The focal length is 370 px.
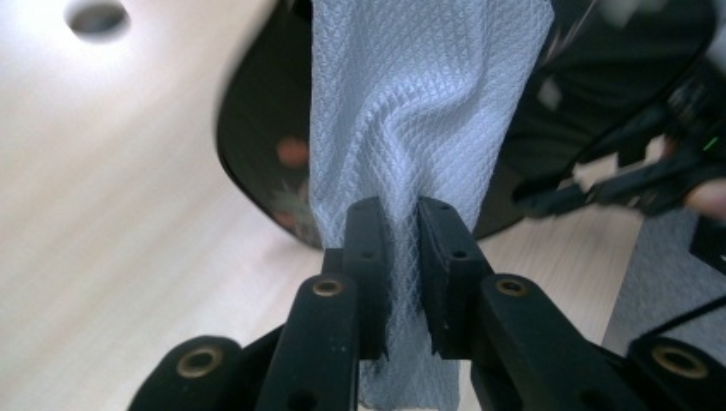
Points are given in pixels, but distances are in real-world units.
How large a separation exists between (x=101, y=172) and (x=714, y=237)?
4.809ft

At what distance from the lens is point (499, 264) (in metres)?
0.301

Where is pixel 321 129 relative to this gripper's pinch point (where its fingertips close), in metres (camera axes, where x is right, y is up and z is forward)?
(-0.020, 0.027, -0.018)

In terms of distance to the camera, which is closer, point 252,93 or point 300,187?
point 252,93

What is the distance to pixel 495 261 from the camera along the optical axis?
30.2cm

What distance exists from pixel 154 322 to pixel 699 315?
131.2cm

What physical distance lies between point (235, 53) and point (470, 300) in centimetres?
34.9

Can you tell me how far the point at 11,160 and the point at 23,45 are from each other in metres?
0.113

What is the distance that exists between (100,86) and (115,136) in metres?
0.053

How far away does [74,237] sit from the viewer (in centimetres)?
26.7

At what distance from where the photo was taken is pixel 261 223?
0.289m

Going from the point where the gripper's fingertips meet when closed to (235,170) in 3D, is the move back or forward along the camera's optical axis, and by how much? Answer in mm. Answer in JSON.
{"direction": "forward", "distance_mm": 79}

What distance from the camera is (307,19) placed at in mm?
127

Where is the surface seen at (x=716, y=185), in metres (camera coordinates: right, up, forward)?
(0.178, 0.010, 0.186)

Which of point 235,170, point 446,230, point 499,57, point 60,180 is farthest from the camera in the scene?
point 60,180

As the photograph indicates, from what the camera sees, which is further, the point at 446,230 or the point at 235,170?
the point at 235,170

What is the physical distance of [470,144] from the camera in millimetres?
104

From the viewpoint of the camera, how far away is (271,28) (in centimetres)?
12.8

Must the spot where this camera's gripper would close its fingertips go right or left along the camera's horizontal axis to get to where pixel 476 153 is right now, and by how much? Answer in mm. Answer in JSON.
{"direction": "right", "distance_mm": 22}

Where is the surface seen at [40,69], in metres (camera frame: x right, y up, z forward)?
(-0.274, 0.116, 0.313)

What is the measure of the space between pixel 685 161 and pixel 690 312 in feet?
3.701

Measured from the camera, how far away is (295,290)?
27.4cm

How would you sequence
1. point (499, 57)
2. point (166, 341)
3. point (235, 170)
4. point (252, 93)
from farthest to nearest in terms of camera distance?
1. point (166, 341)
2. point (235, 170)
3. point (252, 93)
4. point (499, 57)

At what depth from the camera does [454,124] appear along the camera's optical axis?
0.102 metres

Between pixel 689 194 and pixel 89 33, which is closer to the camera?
pixel 689 194

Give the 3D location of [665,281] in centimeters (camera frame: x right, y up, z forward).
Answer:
(84.3, -21.2, 102.9)

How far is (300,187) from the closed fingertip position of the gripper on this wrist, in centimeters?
10.9
